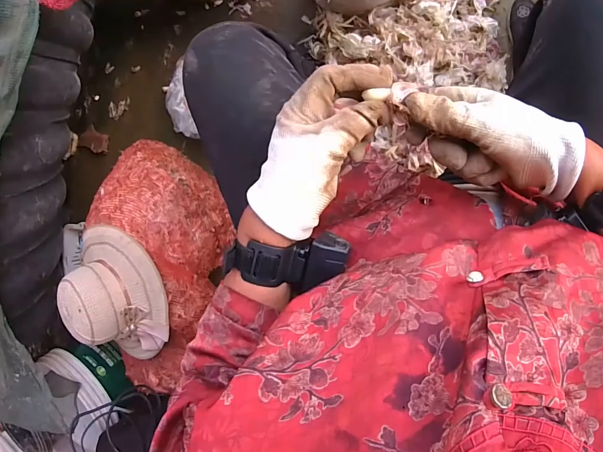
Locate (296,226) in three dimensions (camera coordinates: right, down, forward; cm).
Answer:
(-0.4, 0.0, 30.1)

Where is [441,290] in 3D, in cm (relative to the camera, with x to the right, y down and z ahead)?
(8.2, 3.9, 20.6)

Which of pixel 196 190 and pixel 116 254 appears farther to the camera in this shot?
pixel 196 190

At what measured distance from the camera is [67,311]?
62.4cm

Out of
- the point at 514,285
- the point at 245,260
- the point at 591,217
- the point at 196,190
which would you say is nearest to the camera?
the point at 514,285

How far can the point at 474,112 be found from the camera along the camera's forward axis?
0.747 feet

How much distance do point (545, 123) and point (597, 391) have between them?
0.182 metres

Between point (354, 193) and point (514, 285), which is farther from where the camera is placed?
point (354, 193)

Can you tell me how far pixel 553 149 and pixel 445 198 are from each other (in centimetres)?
11.8

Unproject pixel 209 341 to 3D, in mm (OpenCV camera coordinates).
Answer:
(-83, 101, 309)

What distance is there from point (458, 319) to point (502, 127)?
0.438 ft

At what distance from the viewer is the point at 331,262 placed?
310 millimetres

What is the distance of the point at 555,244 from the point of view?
7.60 inches

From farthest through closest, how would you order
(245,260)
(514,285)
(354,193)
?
(354,193) → (245,260) → (514,285)

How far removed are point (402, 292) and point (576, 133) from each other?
0.171 metres

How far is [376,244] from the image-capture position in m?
0.321

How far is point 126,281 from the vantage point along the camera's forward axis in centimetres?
68.9

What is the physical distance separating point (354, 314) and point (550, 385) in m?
0.124

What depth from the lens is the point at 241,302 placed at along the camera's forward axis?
0.306 m

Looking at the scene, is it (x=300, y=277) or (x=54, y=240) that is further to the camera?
(x=54, y=240)

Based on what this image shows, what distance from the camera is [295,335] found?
241 mm

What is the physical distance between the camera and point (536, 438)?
0.118 m

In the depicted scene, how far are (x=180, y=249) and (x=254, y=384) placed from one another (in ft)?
1.910
